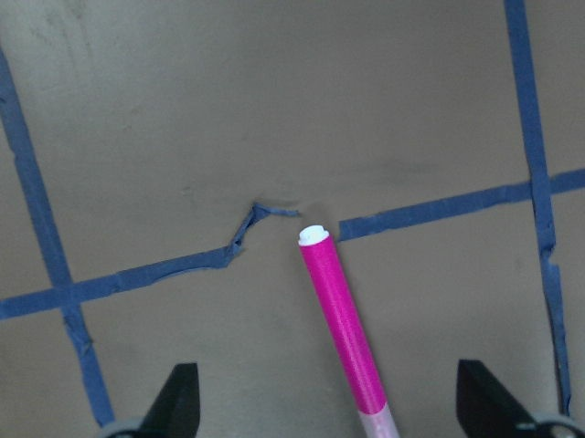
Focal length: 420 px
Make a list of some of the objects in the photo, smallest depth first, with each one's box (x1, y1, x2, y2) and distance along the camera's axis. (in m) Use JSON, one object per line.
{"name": "blue tape", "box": [0, 49, 114, 425], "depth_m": 0.192}
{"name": "pink marker", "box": [299, 225, 399, 438], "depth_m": 0.197}
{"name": "blue tape", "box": [505, 0, 570, 415], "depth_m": 0.204}
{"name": "blue tape", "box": [0, 203, 298, 320], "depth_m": 0.205}
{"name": "blue tape", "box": [339, 169, 585, 241], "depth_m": 0.212}

